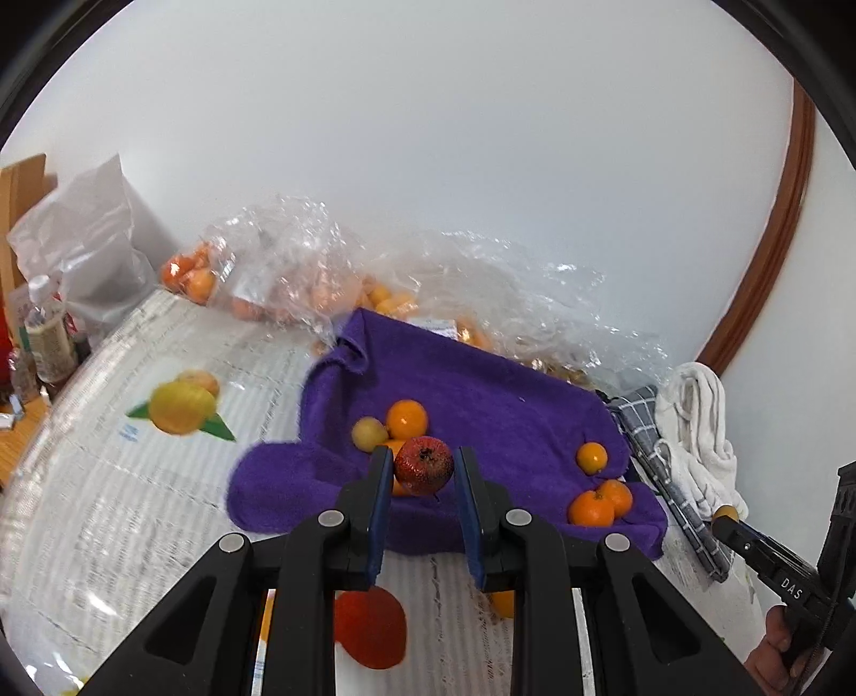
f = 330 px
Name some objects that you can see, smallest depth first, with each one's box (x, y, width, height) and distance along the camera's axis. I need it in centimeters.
orange fruit: [490, 590, 25, 28], 16.2 cm
yellow-green round fruit: [148, 381, 68, 54], 18.9 cm
yellow-green round fruit: [175, 369, 45, 29], 21.9 cm
yellow-green round fruit: [351, 417, 38, 36], 22.2 cm
orange fruit: [567, 490, 48, 37], 22.9 cm
orange fruit: [386, 400, 43, 40], 24.1 cm
orange fruit: [597, 480, 36, 39], 26.0 cm
orange fruit: [160, 254, 35, 38], 26.2 cm
orange fruit: [184, 269, 32, 36], 26.8 cm
orange fruit: [576, 442, 32, 33], 30.0 cm
purple towel: [227, 310, 440, 248], 33.2 cm
orange fruit: [368, 283, 24, 23], 34.1 cm
dark checkered cloth: [607, 385, 126, 197], 40.3 cm

